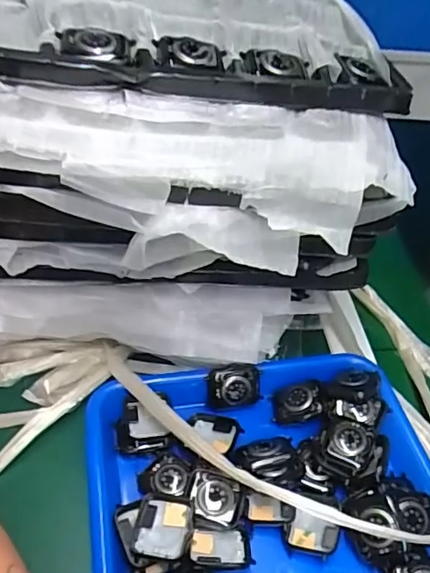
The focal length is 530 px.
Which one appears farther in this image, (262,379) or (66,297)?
(262,379)

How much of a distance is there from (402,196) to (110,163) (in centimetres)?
18.4

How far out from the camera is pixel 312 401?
0.414m

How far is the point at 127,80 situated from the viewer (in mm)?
344

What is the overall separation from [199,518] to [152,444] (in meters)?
0.071

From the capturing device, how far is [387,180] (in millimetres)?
336

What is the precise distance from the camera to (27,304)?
15.76 inches

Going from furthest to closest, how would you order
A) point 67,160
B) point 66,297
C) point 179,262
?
point 66,297 > point 179,262 > point 67,160

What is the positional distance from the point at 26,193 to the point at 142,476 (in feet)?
0.690

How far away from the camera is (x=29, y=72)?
332mm

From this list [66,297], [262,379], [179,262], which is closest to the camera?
[179,262]

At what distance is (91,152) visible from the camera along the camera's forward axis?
0.327 m

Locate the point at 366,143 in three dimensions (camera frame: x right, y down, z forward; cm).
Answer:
(9.7, -9.0, 35.0)

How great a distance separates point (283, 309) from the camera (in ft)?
1.353

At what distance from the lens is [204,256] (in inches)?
14.39

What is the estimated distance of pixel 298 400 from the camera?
0.422 m

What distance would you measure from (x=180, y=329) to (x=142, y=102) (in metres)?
0.165

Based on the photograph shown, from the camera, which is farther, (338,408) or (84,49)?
(338,408)

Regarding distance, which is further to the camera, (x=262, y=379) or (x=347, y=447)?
(x=262, y=379)

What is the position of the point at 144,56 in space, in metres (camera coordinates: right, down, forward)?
(-0.047, -0.151, 0.374)

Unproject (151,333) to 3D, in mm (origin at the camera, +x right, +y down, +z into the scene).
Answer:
(-51, 39, 420)

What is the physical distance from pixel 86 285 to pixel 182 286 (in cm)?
7.0

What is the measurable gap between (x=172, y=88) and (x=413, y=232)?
0.773 meters
